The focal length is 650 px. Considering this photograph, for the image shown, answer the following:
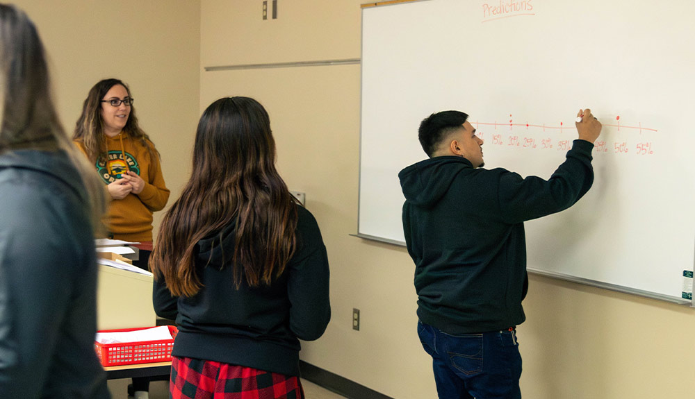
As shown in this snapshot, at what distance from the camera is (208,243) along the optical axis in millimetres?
1611

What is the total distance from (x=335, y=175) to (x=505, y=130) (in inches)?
51.1

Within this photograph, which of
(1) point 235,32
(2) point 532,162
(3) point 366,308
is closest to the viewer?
(2) point 532,162

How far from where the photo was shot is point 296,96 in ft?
13.0

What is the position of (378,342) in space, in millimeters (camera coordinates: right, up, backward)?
(166, -767, -3504)

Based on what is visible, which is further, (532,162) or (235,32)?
(235,32)

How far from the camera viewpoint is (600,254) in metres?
2.37

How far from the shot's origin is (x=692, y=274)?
2.13 meters

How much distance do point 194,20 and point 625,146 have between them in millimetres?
3389

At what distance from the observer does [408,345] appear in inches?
130

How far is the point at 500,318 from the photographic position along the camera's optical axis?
212 centimetres

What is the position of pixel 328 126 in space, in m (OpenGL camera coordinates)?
(-0.11, 0.42, -3.76)

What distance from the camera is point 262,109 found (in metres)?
1.67

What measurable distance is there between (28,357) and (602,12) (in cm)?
220

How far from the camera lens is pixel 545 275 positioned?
256 cm

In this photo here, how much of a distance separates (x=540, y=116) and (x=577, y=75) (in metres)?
0.20

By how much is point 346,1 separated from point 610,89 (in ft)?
5.69

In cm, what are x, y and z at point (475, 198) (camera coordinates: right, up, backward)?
(41, 0, -210)

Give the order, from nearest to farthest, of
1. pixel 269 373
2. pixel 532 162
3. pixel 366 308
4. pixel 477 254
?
1. pixel 269 373
2. pixel 477 254
3. pixel 532 162
4. pixel 366 308

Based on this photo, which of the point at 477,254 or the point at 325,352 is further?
the point at 325,352

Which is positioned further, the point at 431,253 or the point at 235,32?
the point at 235,32

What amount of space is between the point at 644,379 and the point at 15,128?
87.2 inches

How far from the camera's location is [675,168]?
216 centimetres
